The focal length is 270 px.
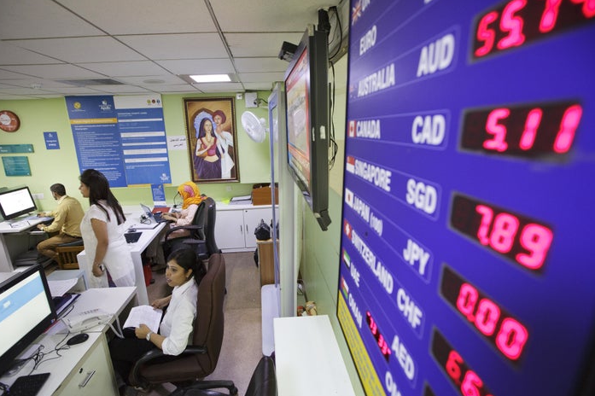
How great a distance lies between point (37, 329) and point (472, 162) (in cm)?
213

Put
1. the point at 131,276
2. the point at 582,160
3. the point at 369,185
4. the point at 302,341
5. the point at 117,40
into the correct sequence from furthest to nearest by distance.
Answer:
the point at 131,276, the point at 117,40, the point at 302,341, the point at 369,185, the point at 582,160

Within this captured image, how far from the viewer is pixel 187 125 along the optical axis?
13.7ft

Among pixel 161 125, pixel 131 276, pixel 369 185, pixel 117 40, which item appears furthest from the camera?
pixel 161 125

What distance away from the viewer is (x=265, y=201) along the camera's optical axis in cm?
419

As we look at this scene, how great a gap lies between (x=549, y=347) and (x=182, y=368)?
1978 mm

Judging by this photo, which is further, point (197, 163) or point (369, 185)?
point (197, 163)

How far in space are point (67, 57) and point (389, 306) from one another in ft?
9.11

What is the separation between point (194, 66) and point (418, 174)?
2563 mm

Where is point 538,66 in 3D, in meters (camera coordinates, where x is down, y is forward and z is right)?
(-0.14, 0.30, 0.27)

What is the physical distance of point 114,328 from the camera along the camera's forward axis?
196 cm

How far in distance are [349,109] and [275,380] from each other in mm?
1035

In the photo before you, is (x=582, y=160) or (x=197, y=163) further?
(x=197, y=163)

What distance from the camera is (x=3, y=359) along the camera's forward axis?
1281mm

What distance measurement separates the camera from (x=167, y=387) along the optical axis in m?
2.10

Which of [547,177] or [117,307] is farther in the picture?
[117,307]

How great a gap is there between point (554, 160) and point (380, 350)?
65 cm

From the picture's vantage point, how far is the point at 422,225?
1.75ft

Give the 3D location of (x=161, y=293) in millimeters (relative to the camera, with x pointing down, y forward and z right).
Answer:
(1159, 3300, -1656)

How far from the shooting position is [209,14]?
4.65 ft

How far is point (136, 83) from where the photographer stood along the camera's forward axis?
320 cm

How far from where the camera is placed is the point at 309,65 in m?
0.78

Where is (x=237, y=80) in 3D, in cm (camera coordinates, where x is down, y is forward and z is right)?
(-143, 330, -73)
